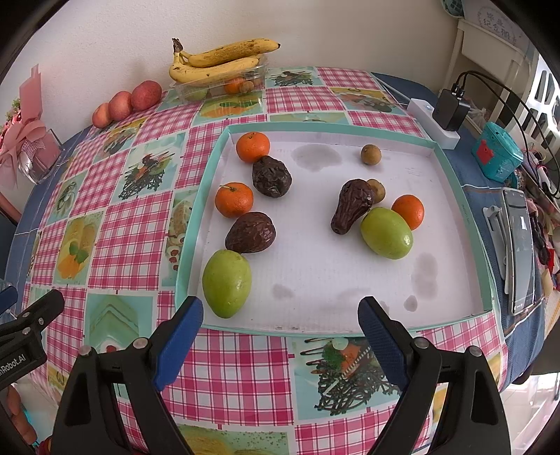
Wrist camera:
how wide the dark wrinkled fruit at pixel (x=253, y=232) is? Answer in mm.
42
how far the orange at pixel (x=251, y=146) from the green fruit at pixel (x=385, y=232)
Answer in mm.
164
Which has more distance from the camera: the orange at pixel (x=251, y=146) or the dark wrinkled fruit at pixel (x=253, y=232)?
orange
